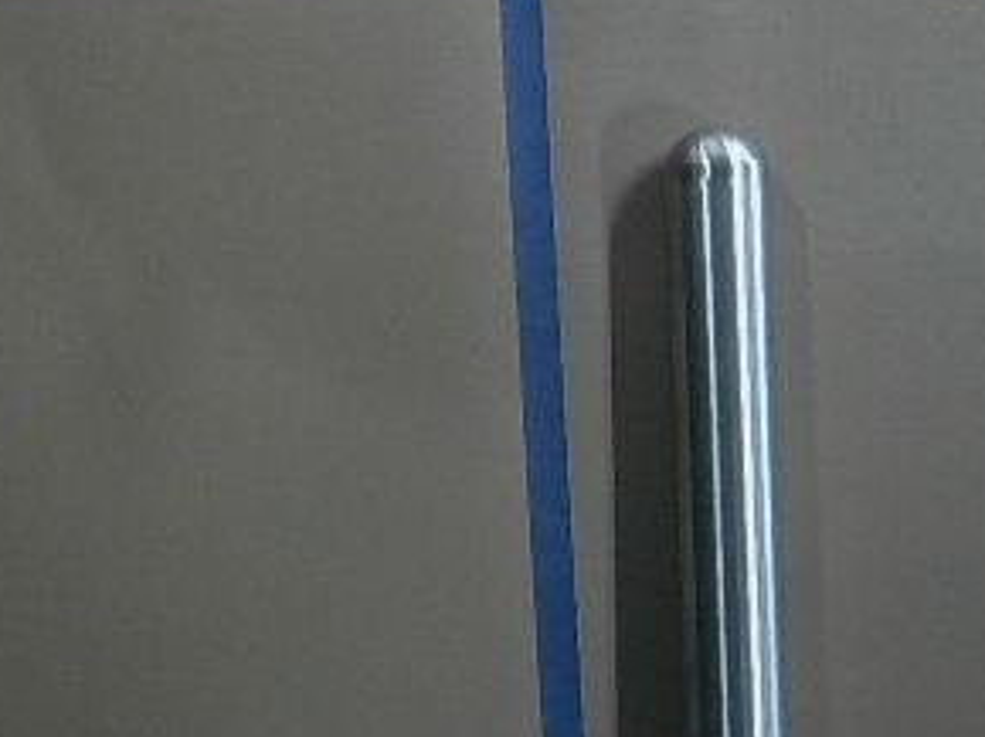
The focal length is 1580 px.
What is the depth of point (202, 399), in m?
0.362
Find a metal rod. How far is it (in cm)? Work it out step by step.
Pixel: (725, 361)
Edges: (689, 519), (777, 516)
Span in pixels = √((777 − 689)² + (519 − 516)²) = 88 px
Actual span ≈ 2.0 cm
Depth = focal length × actual span / span in pixels = 1580 × 2.0 / 88 = 35.9 cm
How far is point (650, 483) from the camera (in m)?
0.371
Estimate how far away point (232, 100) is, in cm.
36.2
